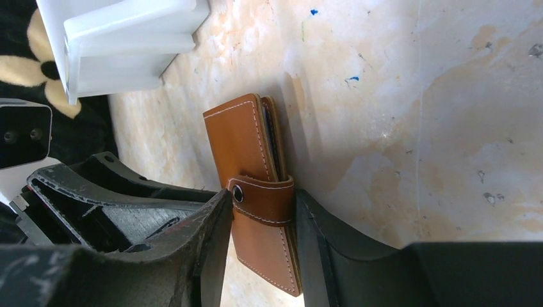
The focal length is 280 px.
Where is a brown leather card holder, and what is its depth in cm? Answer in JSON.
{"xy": [242, 123], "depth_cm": 14.5}
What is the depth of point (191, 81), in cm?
22.4
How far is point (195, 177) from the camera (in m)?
0.268
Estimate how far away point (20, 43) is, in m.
0.361
